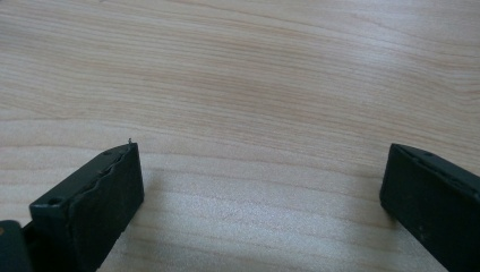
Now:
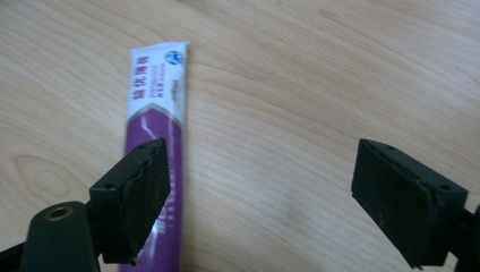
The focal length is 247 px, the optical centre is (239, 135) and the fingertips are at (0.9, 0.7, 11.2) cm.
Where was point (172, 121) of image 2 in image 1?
out of view
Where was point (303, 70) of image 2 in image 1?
[147, 80]
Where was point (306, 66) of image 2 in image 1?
[149, 73]
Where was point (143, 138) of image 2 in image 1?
out of view
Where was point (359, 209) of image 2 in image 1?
out of view
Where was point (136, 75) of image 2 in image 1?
out of view
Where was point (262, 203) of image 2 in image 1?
out of view
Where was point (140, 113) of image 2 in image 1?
out of view
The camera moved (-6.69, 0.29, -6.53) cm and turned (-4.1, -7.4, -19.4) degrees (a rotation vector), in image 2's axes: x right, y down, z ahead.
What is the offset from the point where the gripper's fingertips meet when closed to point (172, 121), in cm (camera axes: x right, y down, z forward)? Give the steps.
Match in image 1: out of view, so can't triangulate
Depth: about 15.3 cm
Right of the camera = (x - centre x) * depth / focal length = (172 - 239) * 15.3 / 247 = -4.2 cm
Down from the camera = (y - centre y) * depth / focal length = (121 - 135) * 15.3 / 247 = -0.9 cm
From the fingertips = (right, down, depth) - fingertips = (-4.2, -0.9, 15.3) - (0.9, 0.7, 11.2) = (-5.1, -1.6, 4.1) cm
Between the fingers? no
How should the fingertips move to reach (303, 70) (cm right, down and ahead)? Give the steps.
Match in image 1: (147, 80)
Lens distortion: small
Corrected for the turn = (147, 80) rotated by (4.1, 7.4, 19.4) degrees = (205, 42)
Parallax in x = 205 - 303 = -98 px
Pixels from centre = 205 - 239 = -34 px
Depth = (focal length * move right - pixels from centre * move ahead) / parallax = (247 * (-6.69) - (-34) * (-6.53)) / (-98) = (-1652.43 - 222.02) / (-98) = -1874.45 / (-98) = 19.1 cm
Right of the camera = (x - centre x) * depth / focal length = (303 - 239) * 19.1 / 247 = 4.9 cm
Down from the camera = (y - centre y) * depth / focal length = (70 - 135) * 19.1 / 247 = -5.0 cm
From the fingertips = (right, down, depth) - fingertips = (4.9, -5.0, 19.1) - (0.9, 0.7, 11.2) = (4.0, -5.7, 7.9) cm
Between the fingers? no
